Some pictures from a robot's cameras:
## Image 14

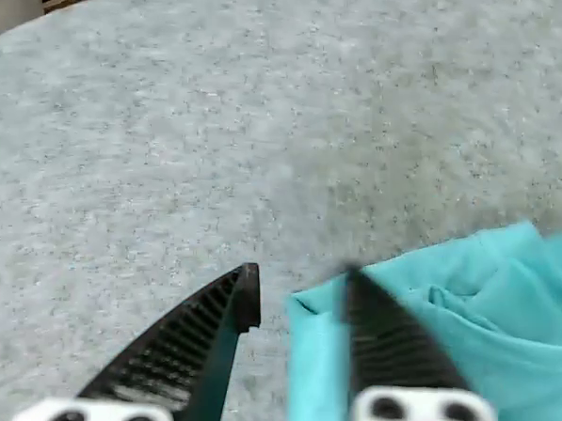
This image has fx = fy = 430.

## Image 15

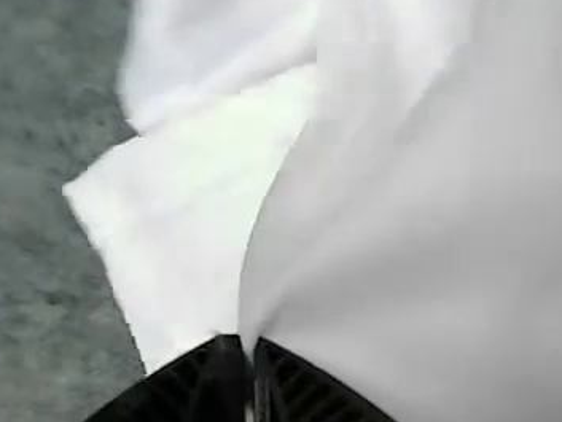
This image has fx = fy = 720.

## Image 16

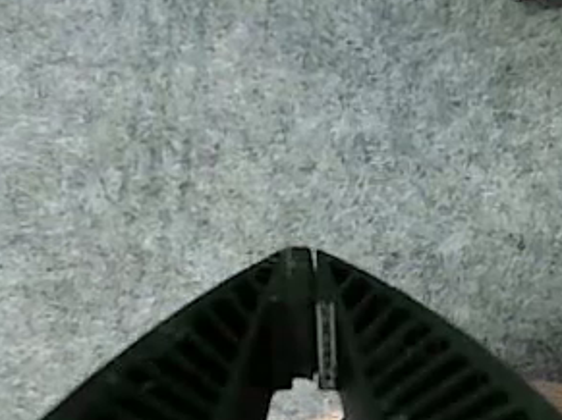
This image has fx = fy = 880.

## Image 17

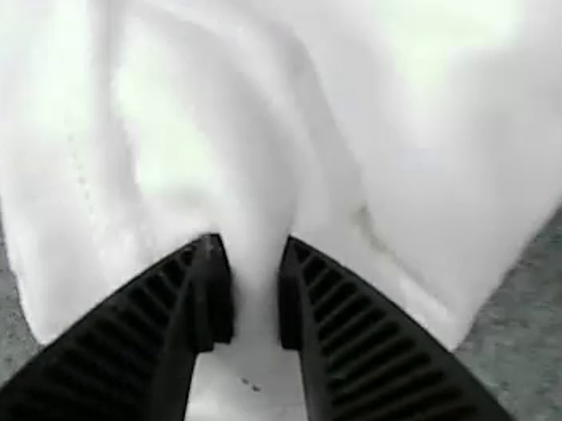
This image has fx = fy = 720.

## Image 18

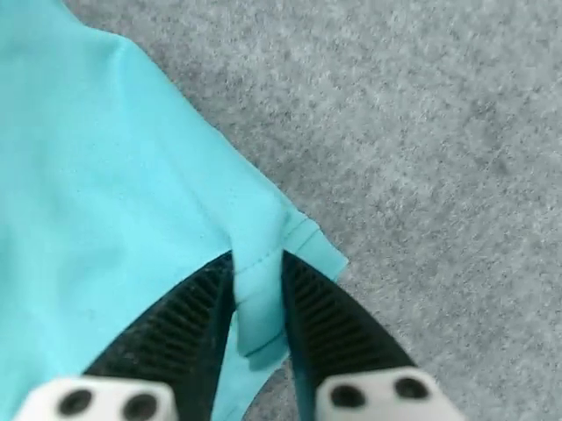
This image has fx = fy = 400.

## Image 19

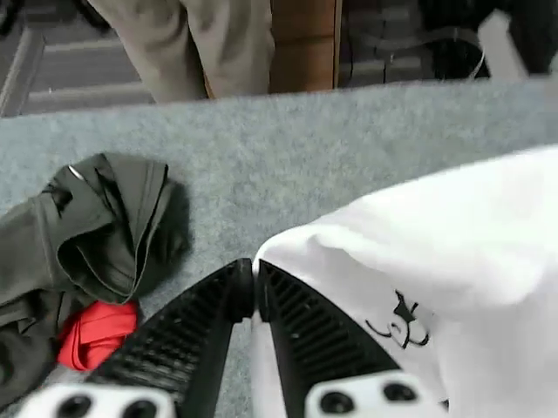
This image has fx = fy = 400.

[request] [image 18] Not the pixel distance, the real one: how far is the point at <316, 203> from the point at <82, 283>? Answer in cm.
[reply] Just about 10.8 centimeters.
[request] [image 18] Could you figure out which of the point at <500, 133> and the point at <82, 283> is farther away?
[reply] I think the point at <500, 133>.
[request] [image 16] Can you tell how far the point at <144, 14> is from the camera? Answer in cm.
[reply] Looks like 17.4 centimeters.
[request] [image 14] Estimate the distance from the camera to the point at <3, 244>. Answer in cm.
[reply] Around 24.6 centimeters.
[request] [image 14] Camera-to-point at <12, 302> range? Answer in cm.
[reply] The point at <12, 302> sits about 23.6 centimeters away.
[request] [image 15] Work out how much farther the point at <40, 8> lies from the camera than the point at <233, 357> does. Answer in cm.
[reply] By about 5.3 centimeters.
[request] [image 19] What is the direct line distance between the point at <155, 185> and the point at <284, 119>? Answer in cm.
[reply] 14.7 centimeters or so.
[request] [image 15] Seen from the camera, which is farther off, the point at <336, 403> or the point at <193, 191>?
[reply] The point at <193, 191>, by depth.
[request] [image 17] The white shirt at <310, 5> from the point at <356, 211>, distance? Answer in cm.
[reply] Roughly 4.7 centimeters in a straight line.
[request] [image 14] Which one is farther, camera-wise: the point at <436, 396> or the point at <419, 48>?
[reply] The more distant is the point at <419, 48>.
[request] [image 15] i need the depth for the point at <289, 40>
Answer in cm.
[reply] It's roughly 17.5 centimeters from the lens.
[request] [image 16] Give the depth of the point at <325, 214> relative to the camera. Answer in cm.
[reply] 19.0 centimeters or so.
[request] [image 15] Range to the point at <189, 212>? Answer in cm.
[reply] Somewhere near 17.8 centimeters.
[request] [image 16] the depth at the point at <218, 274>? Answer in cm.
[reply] 20.1 centimeters from the camera.
